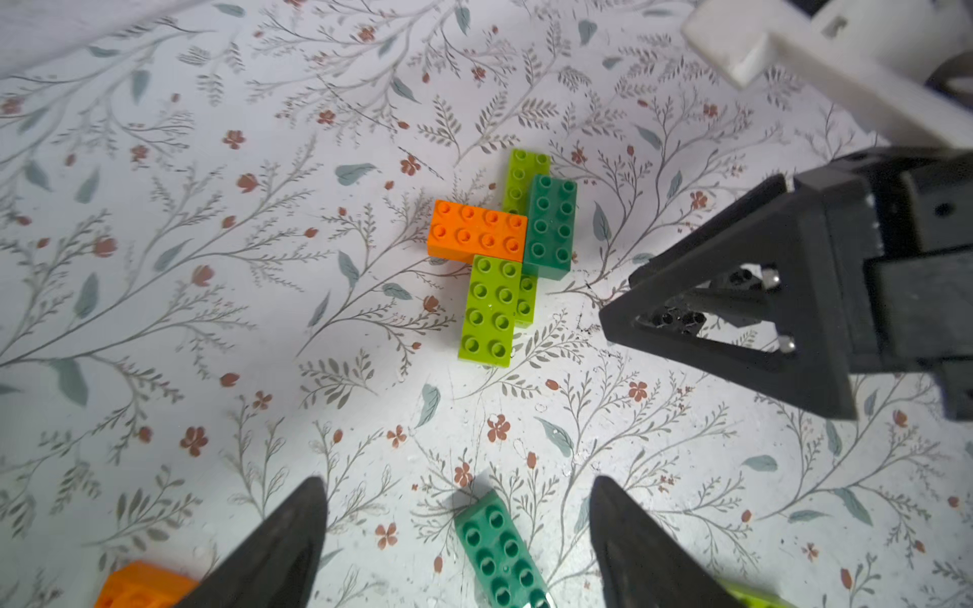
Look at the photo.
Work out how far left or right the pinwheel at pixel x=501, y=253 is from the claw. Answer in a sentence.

The left/right displacement of the pinwheel at pixel x=501, y=253 relative to the tool tip is 1.0 inches right.

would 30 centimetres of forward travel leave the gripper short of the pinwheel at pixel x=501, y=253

nope

